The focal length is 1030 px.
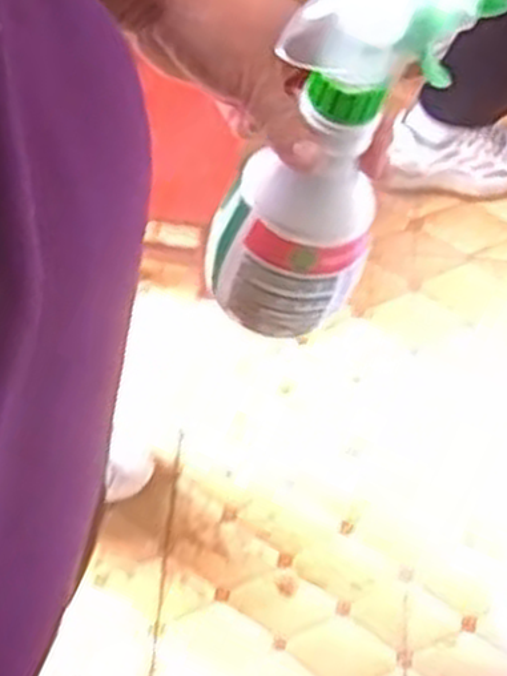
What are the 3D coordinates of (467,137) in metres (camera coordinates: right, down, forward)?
(0.294, -0.276, 1.432)

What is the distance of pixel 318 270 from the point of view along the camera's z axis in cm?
49.3

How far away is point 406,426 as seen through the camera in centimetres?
139.2

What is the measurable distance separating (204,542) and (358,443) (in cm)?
24.1

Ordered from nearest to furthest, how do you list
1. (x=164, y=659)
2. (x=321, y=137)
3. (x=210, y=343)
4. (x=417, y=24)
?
(x=417, y=24) < (x=321, y=137) < (x=164, y=659) < (x=210, y=343)

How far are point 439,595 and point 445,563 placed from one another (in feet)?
0.131

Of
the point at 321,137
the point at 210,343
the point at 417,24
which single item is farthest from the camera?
the point at 210,343

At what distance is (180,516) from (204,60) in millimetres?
966

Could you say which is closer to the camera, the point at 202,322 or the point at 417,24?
the point at 417,24

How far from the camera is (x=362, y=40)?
405 mm

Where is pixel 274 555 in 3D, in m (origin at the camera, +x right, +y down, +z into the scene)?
(0.026, 0.274, 1.322)

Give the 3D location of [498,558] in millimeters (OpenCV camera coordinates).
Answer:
(301, 271, 1319)

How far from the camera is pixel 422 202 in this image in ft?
5.062

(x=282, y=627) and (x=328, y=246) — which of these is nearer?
(x=328, y=246)

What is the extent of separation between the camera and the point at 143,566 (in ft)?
4.297

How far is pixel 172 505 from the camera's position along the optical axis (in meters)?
1.340

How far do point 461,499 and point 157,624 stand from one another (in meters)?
0.416

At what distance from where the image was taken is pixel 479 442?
4.559ft

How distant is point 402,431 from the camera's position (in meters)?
1.389

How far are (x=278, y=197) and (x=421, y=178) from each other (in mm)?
1079

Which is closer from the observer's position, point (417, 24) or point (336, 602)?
point (417, 24)

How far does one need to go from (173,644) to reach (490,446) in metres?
0.482

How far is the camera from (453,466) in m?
1.374
